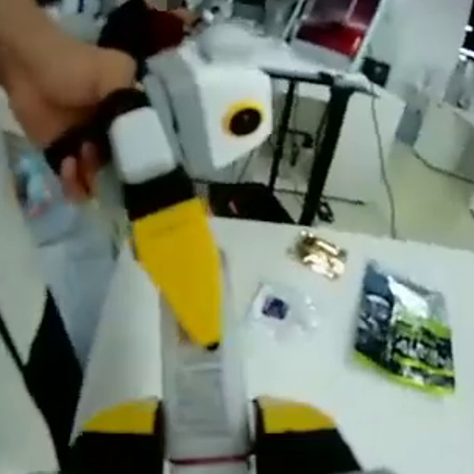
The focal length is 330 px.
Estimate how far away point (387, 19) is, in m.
2.700
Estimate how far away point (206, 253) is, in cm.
10.4
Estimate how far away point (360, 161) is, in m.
1.740
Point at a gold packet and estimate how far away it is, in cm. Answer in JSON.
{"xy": [320, 254], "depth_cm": 35.8}
